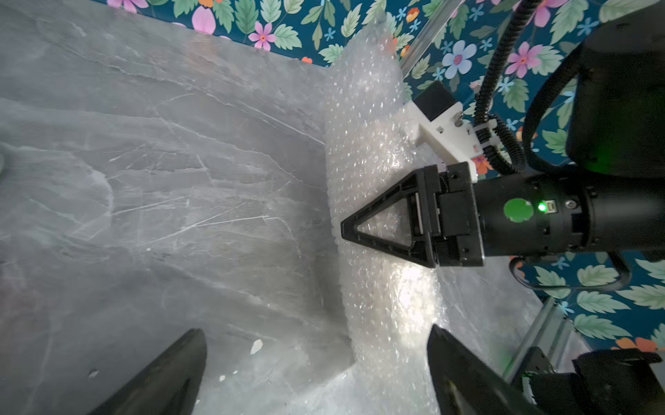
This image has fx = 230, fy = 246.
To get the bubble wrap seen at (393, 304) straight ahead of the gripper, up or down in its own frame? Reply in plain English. It's down in the gripper's frame.
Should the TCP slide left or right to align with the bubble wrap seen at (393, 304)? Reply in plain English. Right!
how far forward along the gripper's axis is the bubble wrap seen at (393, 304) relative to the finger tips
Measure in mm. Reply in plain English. 60 mm.
